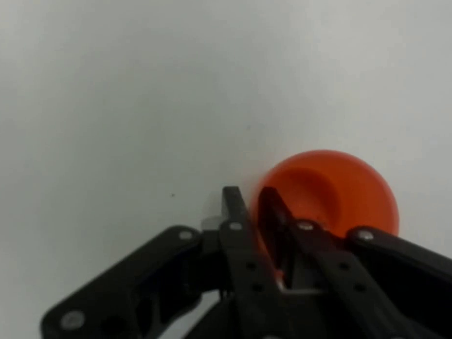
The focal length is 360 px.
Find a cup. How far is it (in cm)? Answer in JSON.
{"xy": [355, 193], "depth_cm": 17.7}
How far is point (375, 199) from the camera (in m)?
0.172
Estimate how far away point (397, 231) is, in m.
0.171
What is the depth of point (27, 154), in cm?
19.0
